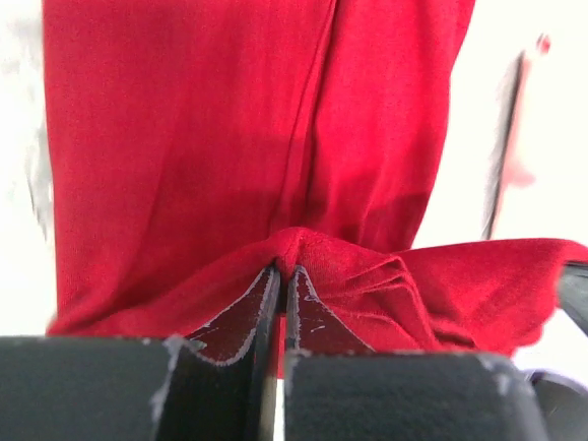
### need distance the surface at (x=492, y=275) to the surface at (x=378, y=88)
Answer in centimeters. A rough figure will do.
roughly 12 centimeters

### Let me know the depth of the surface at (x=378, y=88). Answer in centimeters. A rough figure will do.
roughly 23 centimeters

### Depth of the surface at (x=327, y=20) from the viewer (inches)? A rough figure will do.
roughly 8 inches

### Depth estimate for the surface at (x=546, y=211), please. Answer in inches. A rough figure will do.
roughly 16 inches

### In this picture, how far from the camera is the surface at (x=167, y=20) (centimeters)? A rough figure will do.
roughly 16 centimeters

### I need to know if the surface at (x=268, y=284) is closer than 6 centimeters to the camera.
no

